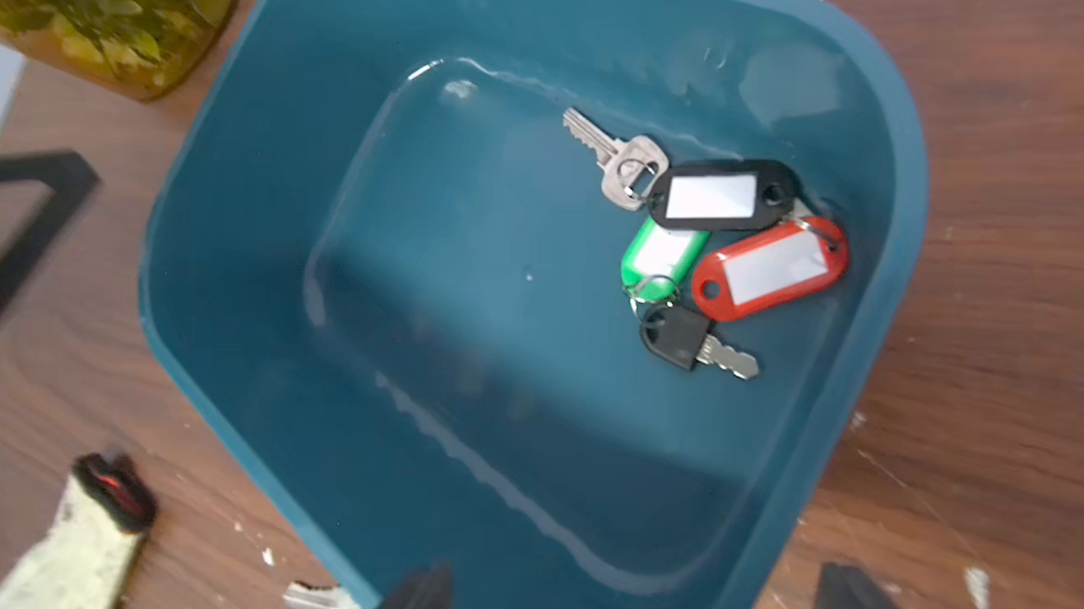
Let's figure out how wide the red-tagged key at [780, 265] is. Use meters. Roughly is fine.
0.02 m
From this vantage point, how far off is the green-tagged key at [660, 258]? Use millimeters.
188 mm or so.
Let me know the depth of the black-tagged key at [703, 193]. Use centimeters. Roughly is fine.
Depth: 19 cm.
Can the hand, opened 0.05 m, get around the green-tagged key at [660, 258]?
yes
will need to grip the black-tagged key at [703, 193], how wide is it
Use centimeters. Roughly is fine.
Roughly 2 cm.
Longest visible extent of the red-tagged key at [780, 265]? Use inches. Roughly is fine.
That's around 2 in.
